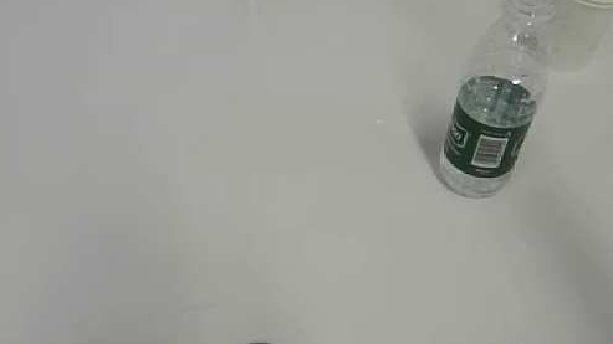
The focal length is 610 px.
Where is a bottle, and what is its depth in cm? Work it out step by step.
Pixel: (501, 91)
Endpoints: (467, 72), (540, 100)
Span in pixels = sqrt((540 - 467)^2 + (100 - 72)^2) = 78 px
True span ≈ 5.0 cm
Distance = focal length * true span / span in pixels = 610 * 5.0 / 78 = 39.1 cm
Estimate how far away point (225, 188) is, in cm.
45.4
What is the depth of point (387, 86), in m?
0.56
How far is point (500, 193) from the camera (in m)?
0.48
